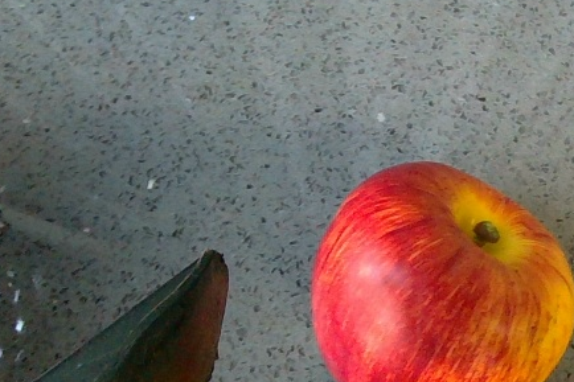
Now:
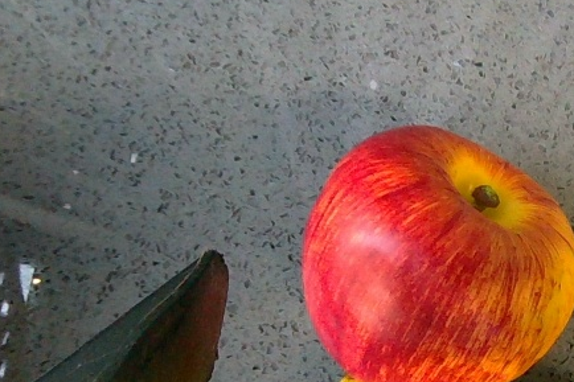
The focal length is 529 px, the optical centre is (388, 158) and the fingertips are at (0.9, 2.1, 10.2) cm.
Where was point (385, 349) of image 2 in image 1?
[389, 377]
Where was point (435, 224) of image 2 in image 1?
[438, 260]
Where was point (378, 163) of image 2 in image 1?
[386, 200]
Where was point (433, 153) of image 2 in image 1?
[437, 191]
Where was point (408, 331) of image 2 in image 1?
[411, 360]
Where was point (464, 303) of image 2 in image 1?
[465, 335]
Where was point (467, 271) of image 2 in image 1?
[468, 305]
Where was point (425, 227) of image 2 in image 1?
[429, 263]
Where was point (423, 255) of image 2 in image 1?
[427, 290]
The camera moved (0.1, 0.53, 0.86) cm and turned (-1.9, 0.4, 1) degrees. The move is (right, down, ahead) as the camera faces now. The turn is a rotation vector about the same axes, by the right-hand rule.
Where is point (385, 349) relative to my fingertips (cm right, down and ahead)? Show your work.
Match in image 1: (389, 377)
Lens distortion: small
With the camera's turn undone = (389, 377) rotated by (1.9, -0.4, -1) degrees = (389, 357)
Disparity in y = 357 - 349 = 8 px, too small to triangulate
Depth by eye: about 12.1 cm
Right of the camera = (x - centre x) * depth / focal length = (385 - 388) * 12.1 / 529 = -0.1 cm
Down from the camera = (y - centre y) * depth / focal length = (349 - 158) * 12.1 / 529 = 4.4 cm
Offset = (right, down, depth) - fingertips = (-0.1, 4.4, 12.1) - (0.9, 2.1, 10.2) = (-1.0, 2.3, 1.9) cm
Is that point where the fingertips would close? no
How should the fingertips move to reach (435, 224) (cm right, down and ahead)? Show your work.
Match in image 1: (438, 260)
Lens distortion: small, but the shift is too small to rely on once the turn is undone
Depth by eye: about 11.9 cm
Right of the camera = (x - centre x) * depth / focal length = (435 - 388) * 11.9 / 529 = 1.1 cm
Down from the camera = (y - centre y) * depth / focal length = (224 - 158) * 11.9 / 529 = 1.5 cm
Offset = (right, down, depth) - fingertips = (1.1, 1.5, 11.9) - (0.9, 2.1, 10.2) = (0.2, -0.6, 1.7) cm
Is that point where the fingertips would close? no
